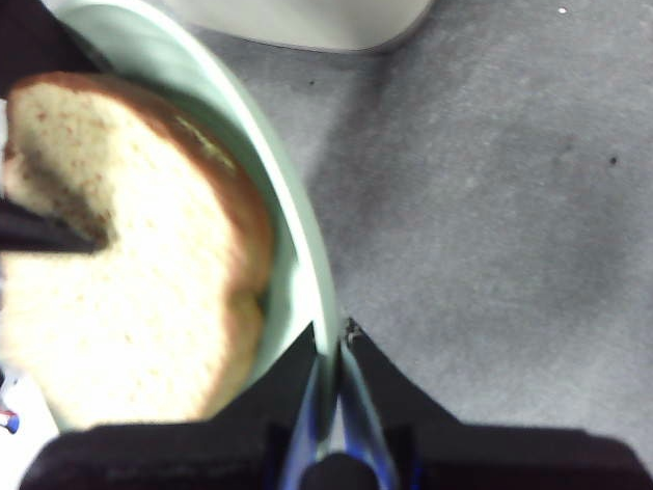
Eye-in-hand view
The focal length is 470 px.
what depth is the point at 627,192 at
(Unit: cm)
23.7 centimeters.
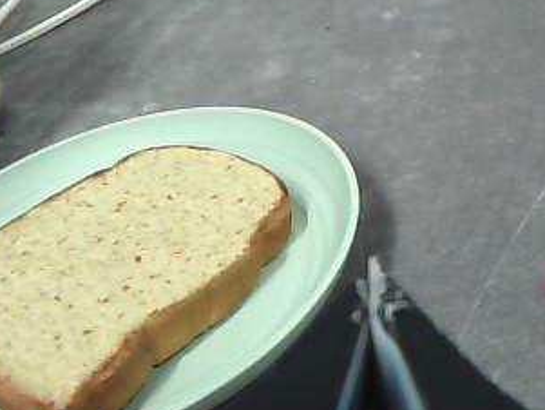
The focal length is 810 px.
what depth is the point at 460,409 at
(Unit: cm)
9.0 centimeters.
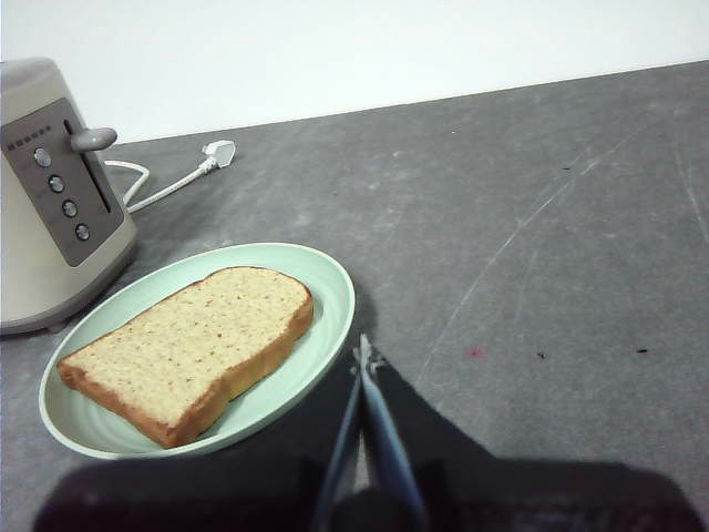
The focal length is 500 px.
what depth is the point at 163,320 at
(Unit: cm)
34.5 centimeters.
